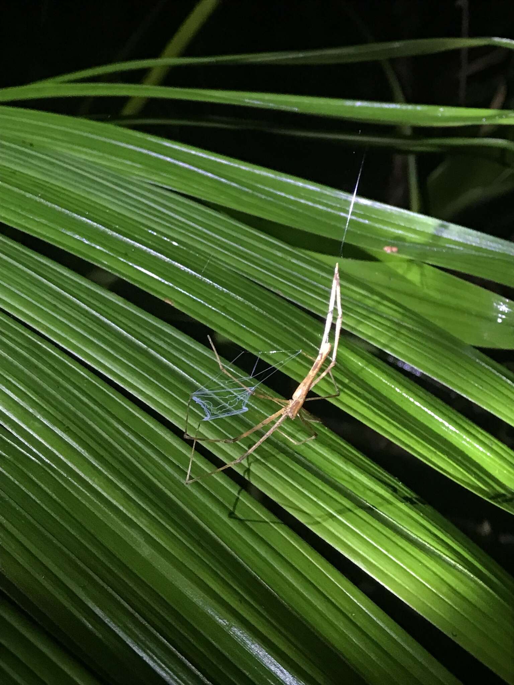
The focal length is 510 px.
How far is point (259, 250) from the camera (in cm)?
13.5
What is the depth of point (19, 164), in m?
0.137
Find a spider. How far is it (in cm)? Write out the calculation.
Location: (286, 405)
Edge pixels: (190, 483), (342, 312)
Size in pixels = √((342 − 190)² + (483 − 312)²) = 229 px
Real size ≈ 5.8 cm
Depth = focal length × real size ÷ size in pixels = 510 × 5.8 ÷ 229 = 12.9 cm
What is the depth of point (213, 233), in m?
0.135
